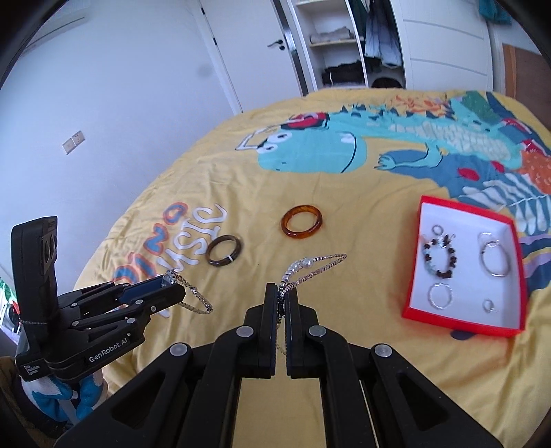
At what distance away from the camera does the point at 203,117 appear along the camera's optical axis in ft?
6.015

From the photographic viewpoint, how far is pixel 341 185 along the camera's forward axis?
0.422m

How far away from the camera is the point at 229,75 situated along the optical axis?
1816 millimetres

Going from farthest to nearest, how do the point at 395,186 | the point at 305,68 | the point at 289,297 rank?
the point at 305,68, the point at 395,186, the point at 289,297

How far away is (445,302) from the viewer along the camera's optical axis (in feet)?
0.706

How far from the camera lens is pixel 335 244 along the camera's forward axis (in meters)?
0.337

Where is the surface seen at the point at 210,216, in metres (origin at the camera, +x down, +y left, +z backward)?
(-0.044, 0.164, -0.481)

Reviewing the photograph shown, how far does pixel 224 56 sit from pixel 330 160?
219.7 centimetres

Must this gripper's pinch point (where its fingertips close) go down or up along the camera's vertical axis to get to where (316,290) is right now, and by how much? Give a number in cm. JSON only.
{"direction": "down", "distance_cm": 4.3}

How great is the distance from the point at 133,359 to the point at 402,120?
0.987 metres

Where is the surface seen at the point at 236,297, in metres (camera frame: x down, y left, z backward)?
(0.099, 0.069, -0.323)

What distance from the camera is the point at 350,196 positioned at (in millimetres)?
394

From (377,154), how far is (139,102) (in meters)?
1.773

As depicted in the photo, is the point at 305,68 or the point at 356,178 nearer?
the point at 356,178

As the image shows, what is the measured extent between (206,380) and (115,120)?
70.74 inches

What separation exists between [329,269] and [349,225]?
3.66 inches

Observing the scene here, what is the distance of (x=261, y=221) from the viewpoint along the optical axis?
425 millimetres

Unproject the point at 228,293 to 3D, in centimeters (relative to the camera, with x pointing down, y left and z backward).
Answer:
(9.5, 8.5, -33.2)

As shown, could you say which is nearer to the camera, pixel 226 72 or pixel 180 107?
pixel 180 107

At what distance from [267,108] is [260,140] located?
51.8 centimetres

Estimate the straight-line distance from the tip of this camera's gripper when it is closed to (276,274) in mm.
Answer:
207

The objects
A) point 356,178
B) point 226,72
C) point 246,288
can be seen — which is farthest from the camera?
point 226,72

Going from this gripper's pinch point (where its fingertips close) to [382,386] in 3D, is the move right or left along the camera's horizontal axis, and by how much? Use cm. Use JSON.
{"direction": "right", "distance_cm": 3.1}

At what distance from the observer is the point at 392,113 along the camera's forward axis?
2.050 ft

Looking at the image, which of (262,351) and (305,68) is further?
(305,68)

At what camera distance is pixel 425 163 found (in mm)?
395

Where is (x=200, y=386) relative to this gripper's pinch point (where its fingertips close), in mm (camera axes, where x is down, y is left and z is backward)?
(9, 25, 80)
